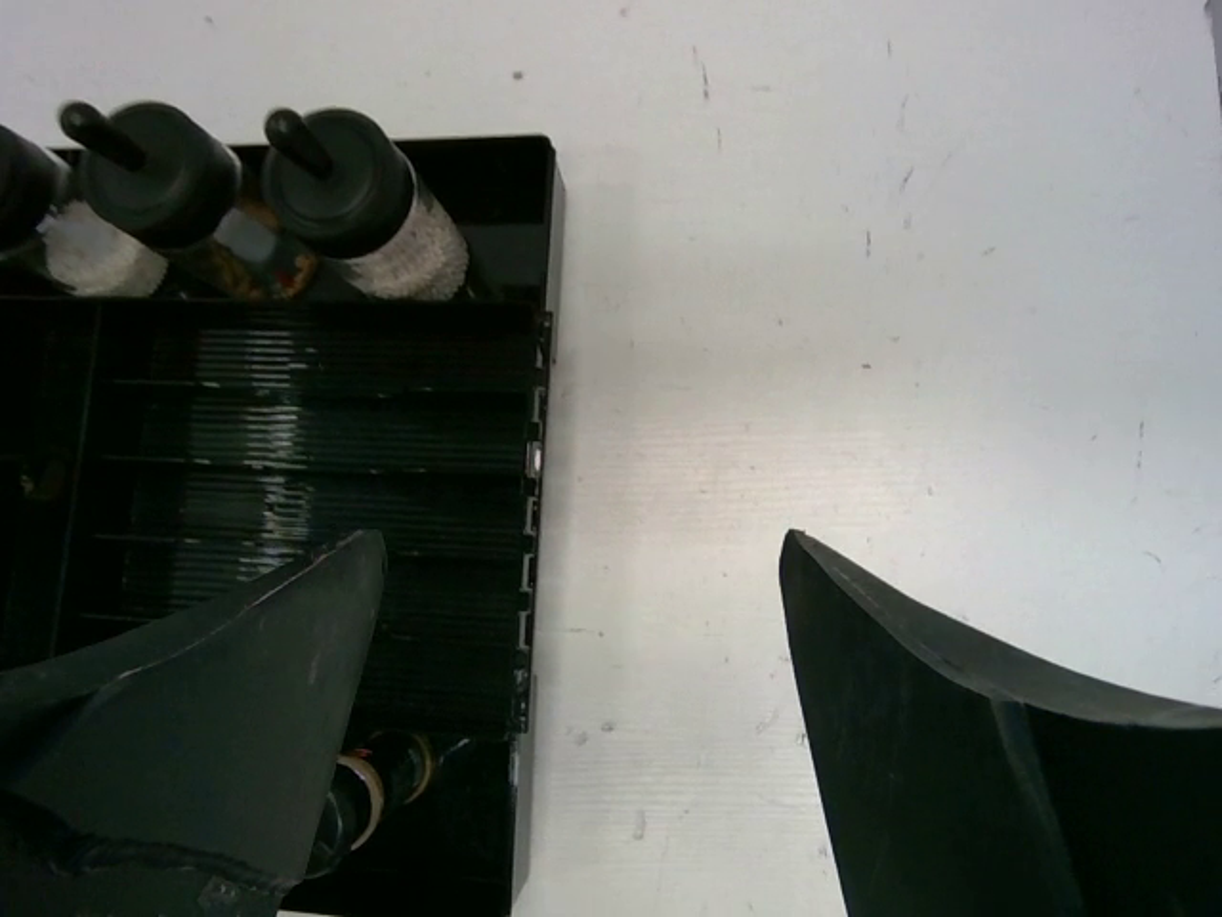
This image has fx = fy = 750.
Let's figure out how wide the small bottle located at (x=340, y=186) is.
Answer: 0.056 m
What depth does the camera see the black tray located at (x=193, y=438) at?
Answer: 0.429 m
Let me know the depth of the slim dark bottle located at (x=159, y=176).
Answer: 0.332 m
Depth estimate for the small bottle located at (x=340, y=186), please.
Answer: 0.321 m
